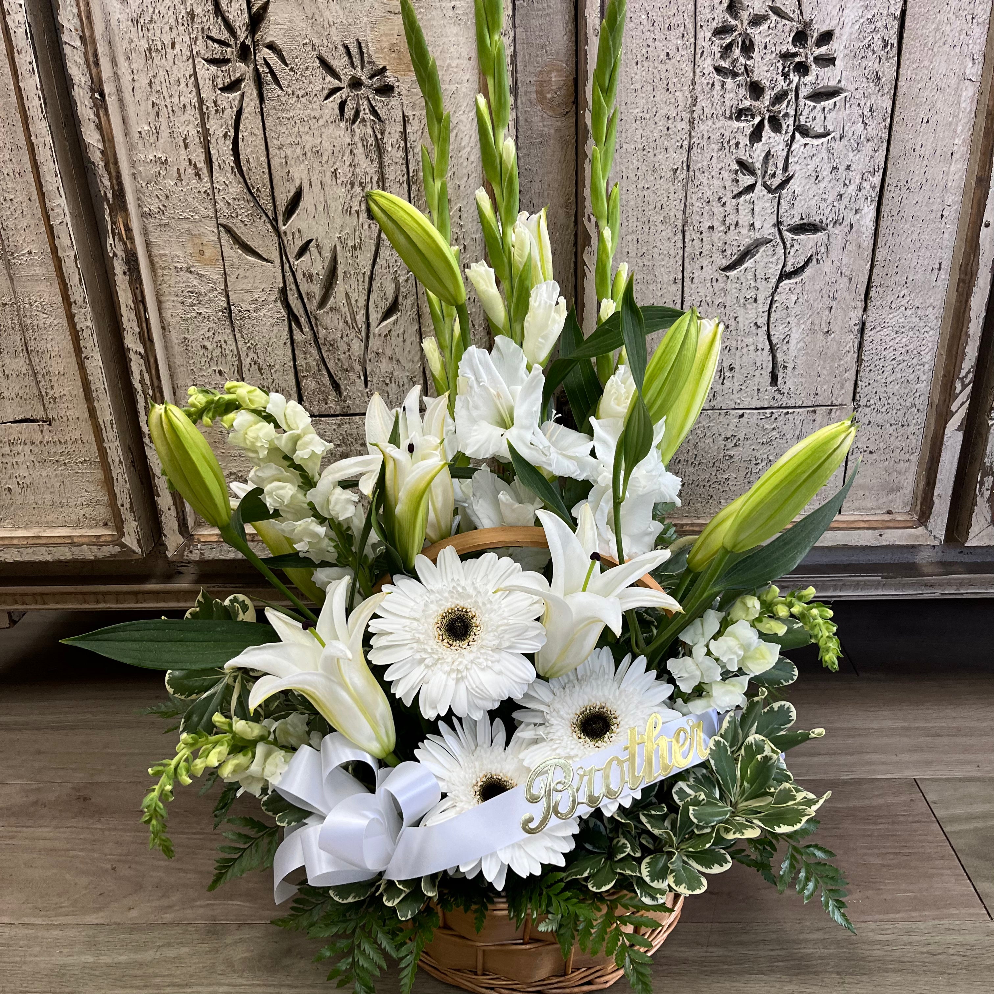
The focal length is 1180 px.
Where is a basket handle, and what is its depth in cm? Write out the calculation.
Position in the image: (498, 543)
Endpoints: (385, 576), (659, 587)
Apparent span = √((659 − 385)² + (587 − 576)²) = 274 px
Physical span ≈ 18.6 cm
Depth = focal length × physical span / apparent span = 1180 × 18.6 / 274 = 80.1 cm
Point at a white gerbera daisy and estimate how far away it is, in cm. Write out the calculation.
Position in the image: (457, 633)
Endpoints: (386, 675), (533, 595)
Apparent span = √((533 − 386)² + (675 − 595)²) = 167 px
Physical span ≈ 10.8 cm
Depth = focal length × physical span / apparent span = 1180 × 10.8 / 167 = 76.3 cm
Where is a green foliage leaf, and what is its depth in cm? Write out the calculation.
Position in the image: (175, 642)
Endpoints: (64, 642), (278, 640)
Apparent span = √((278 − 64)² + (642 − 640)²) = 214 px
Physical span ≈ 14.6 cm
Depth = focal length × physical span / apparent span = 1180 × 14.6 / 214 = 80.5 cm
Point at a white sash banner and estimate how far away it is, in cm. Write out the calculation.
Position in the image: (470, 834)
Endpoints: (276, 852), (706, 753)
Apparent span = √((706 − 276)² + (852 − 753)²) = 441 px
Physical span ≈ 28.8 cm
Depth = focal length × physical span / apparent span = 1180 × 28.8 / 441 = 77.1 cm
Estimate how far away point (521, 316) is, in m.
0.841
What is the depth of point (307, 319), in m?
1.046
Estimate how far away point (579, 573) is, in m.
0.765
